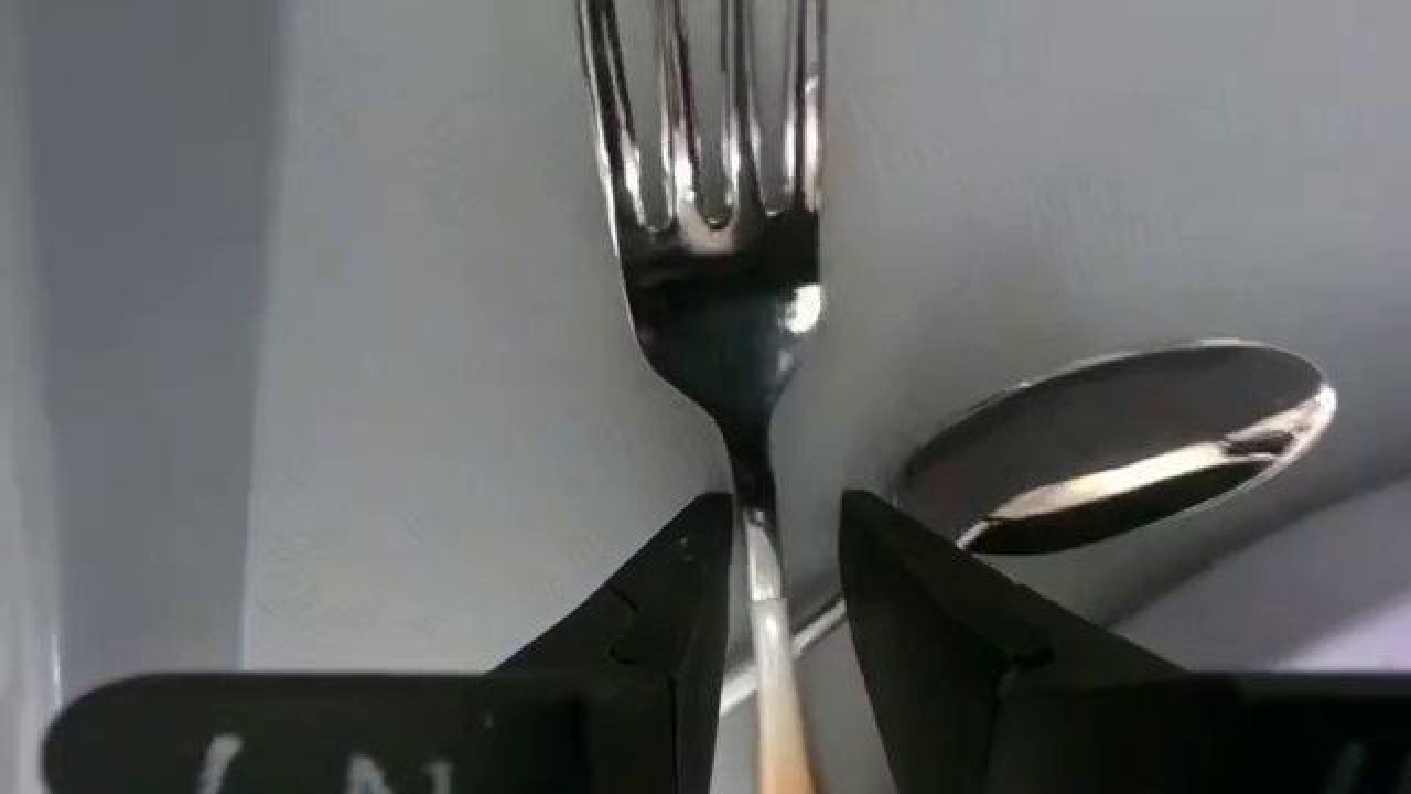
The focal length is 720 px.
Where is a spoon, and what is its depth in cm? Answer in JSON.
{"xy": [1114, 444], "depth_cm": 10.0}
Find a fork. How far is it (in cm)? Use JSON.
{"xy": [722, 287], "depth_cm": 9.2}
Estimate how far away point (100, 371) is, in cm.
9.0
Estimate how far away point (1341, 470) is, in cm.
11.0
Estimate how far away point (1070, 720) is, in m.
0.048
